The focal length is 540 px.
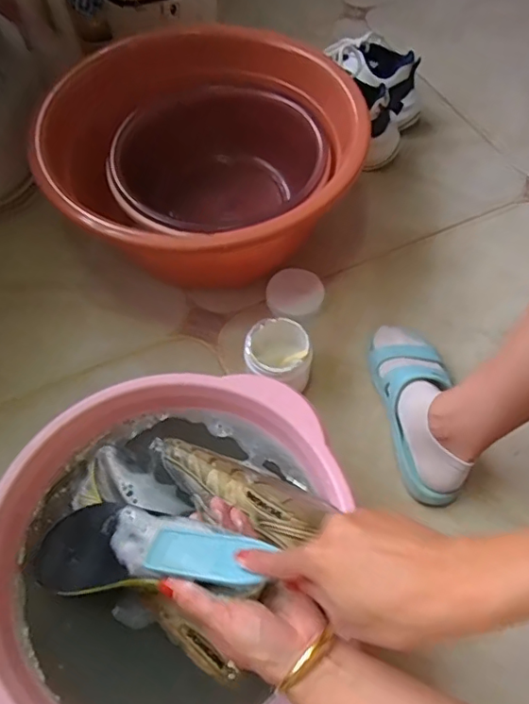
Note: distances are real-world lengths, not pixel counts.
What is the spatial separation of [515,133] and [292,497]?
877 millimetres

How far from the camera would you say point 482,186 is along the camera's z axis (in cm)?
92.8

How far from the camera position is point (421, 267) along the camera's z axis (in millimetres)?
834

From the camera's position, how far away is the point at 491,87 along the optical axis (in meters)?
1.08

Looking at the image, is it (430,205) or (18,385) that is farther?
(430,205)

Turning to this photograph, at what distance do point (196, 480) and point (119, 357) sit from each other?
31.8 cm

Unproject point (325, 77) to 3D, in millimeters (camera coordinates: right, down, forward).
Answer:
(91, -411, 813)

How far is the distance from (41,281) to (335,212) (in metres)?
0.47

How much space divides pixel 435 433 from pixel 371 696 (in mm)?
313

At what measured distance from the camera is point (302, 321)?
778 mm

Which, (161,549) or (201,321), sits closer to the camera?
(161,549)

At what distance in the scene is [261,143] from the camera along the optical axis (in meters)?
0.90

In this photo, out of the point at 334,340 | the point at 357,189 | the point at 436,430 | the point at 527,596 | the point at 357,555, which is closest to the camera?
the point at 527,596

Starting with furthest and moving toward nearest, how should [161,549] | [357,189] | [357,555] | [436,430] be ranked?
1. [357,189]
2. [436,430]
3. [161,549]
4. [357,555]

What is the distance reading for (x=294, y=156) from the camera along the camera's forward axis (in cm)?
89.5

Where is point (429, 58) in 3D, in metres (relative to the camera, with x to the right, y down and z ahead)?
(0.348, -0.620, 1.147)

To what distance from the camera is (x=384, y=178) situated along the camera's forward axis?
90.1 cm

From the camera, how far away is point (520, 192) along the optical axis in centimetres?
92.0

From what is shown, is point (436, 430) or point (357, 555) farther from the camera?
point (436, 430)

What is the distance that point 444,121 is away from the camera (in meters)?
1.00

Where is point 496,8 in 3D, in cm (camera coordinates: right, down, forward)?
(49.5, -73.3, 115.9)

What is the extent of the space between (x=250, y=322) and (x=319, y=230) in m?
0.18

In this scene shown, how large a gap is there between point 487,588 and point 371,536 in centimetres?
7.0
